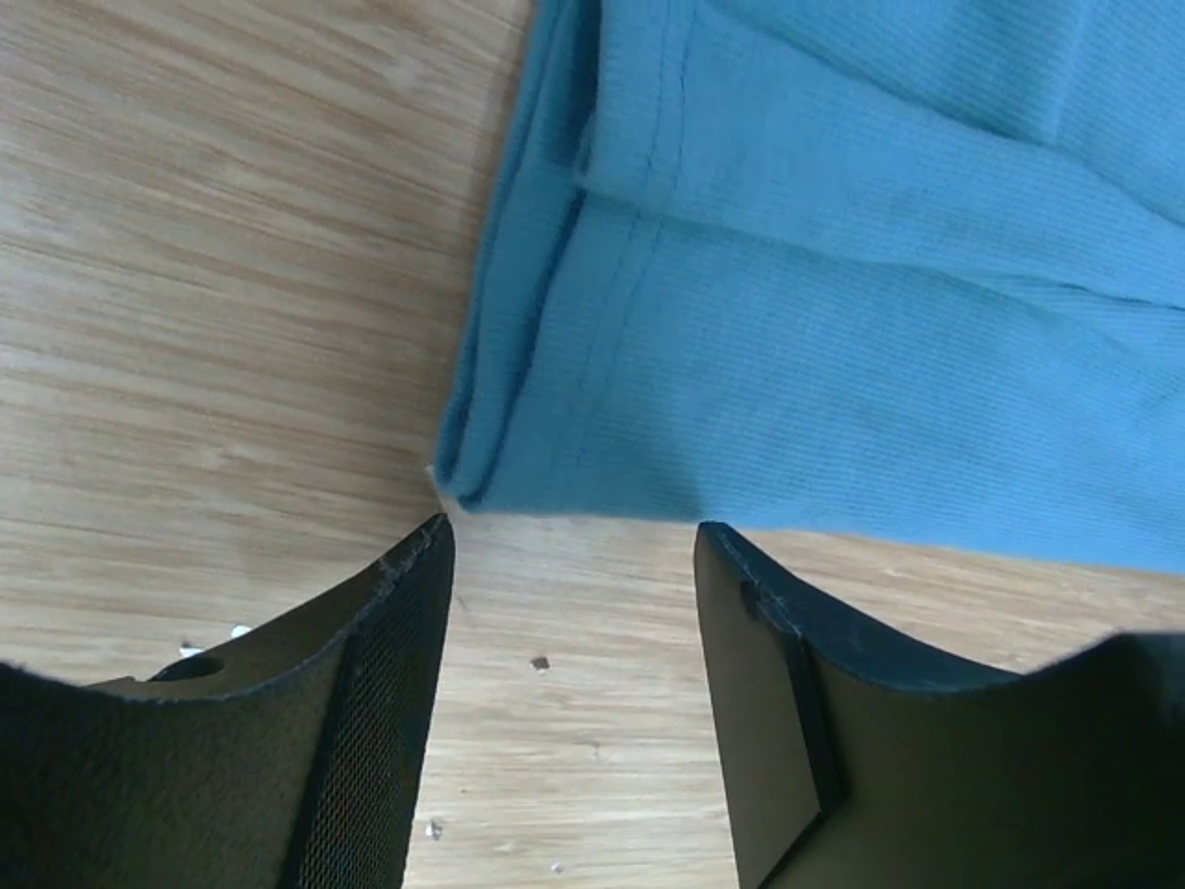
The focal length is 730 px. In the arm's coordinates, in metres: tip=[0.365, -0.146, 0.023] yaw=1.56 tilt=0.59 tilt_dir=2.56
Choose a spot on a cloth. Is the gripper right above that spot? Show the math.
Cloth: at (834, 263)
Where the gripper would land: (568, 523)
Error right in the image: about 0.057 m
Error up in the image: about 0.053 m
Image right, in the arm's axes = (cos(yaw), sin(yaw)) = (cos(1.56), sin(1.56)) = (0.011, 1.000)
Image up, in the arm's axes = (-sin(yaw), cos(yaw)) = (-1.000, 0.011)
Move = error right * image right + error up * image up = 0.057 * (0.011, 1.000) + 0.053 * (-1.000, 0.011) = (-0.052, 0.058) m
Goal = tip + move = (0.365, -0.146) + (-0.052, 0.058) = (0.313, -0.088) m
Length of the move = sqrt((-0.052)^2 + 0.058^2) = 0.078 m
Lined up (within 0.02 m)? 0.078 >= 0.02, so no
